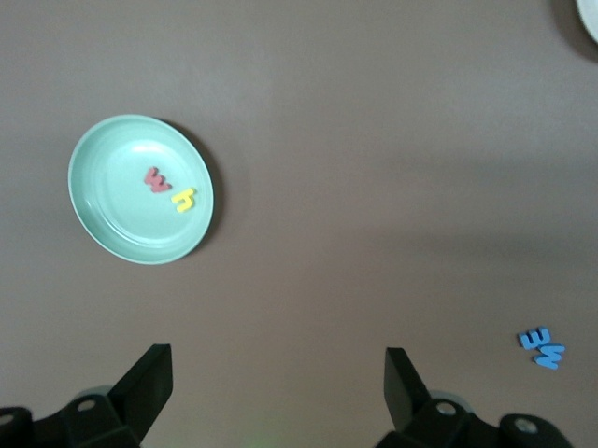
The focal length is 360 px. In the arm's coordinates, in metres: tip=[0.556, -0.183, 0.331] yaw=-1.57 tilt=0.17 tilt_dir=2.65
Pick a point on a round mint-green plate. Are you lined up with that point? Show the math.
Round mint-green plate: pixel (134, 221)
Where the gripper would land: (314, 214)
Offset right in the image ≈ -0.256 m
Offset up in the image ≈ -0.009 m
Image right, in the arm's axes = (cos(yaw), sin(yaw)) = (cos(-1.57), sin(-1.57)) = (0.001, -1.000)
Image up, in the arm's axes = (-sin(yaw), cos(yaw)) = (1.000, 0.001)
Move = offset right * image right + offset up * image up = -0.256 * (0.001, -1.000) + (-0.009) * (1.000, 0.001) = (-0.009, 0.256) m
New position = tip + move = (0.556, -0.183) + (-0.009, 0.256) = (0.547, 0.073) m
Distance to move = sqrt((-0.009)^2 + 0.256^2) = 0.256 m
Lined up (within 0.02 m)? 0.256 >= 0.02, so no
